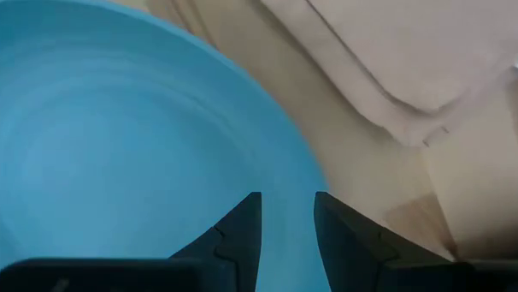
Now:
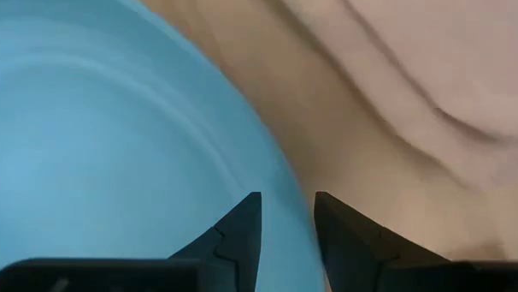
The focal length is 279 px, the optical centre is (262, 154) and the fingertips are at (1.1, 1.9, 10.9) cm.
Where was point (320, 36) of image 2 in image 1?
[298, 35]
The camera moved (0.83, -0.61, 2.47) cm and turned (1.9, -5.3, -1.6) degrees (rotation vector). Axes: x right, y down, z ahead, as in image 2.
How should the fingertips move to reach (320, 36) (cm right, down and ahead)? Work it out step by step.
Same point in image 1: (298, 35)
Lens distortion: small
With the camera's turn undone = (298, 35) rotated by (-1.9, 5.3, 1.6) degrees = (327, 45)
Disparity in y = 45 - 36 = 9 px, too small to triangulate
Estimated depth ~ 10.4 cm
Right of the camera = (x - centre x) * depth / focal length = (320 - 262) * 10.4 / 279 = 2.2 cm
Down from the camera = (y - centre y) * depth / focal length = (36 - 154) * 10.4 / 279 = -4.4 cm
From the fingertips = (right, down, depth) - fingertips = (2.2, -4.4, 10.4) - (1.1, 1.9, 10.9) = (1.1, -6.3, -0.5) cm
Would closing now pinch that exact spot? no
